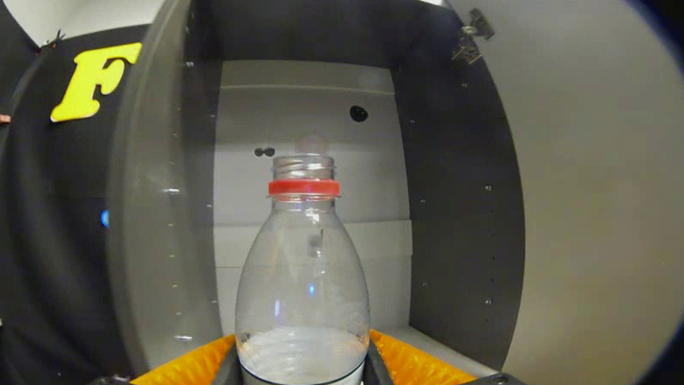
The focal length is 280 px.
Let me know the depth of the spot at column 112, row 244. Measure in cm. 12.3 centimetres
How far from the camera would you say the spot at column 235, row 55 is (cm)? 45.3 centimetres
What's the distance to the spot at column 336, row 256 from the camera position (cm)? 10.4 centimetres
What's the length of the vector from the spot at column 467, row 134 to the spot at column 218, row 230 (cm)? 41.6 centimetres
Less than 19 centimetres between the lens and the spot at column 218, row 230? no
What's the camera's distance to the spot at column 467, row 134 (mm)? 342 millimetres
